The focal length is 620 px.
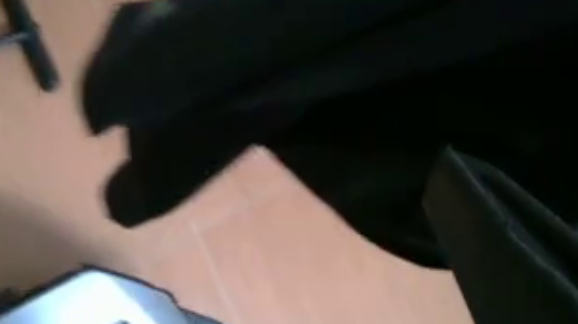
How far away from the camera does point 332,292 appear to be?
1534 millimetres

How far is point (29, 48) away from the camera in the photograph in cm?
115.6

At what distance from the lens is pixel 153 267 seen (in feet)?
4.152

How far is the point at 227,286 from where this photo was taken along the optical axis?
136.4 centimetres

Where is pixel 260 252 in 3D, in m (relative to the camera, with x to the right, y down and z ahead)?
(-0.068, 0.206, 1.431)

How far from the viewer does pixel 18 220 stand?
110.5cm

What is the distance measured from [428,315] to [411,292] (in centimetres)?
8.0

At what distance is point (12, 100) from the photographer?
1138mm

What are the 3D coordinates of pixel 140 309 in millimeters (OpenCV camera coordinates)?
(-236, 236, 967)

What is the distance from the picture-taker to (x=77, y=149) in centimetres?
120.1

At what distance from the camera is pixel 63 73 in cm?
121.0

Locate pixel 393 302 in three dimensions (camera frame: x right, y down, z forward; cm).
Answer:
(25.6, 35.5, 164.5)

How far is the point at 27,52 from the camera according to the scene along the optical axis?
1160 millimetres
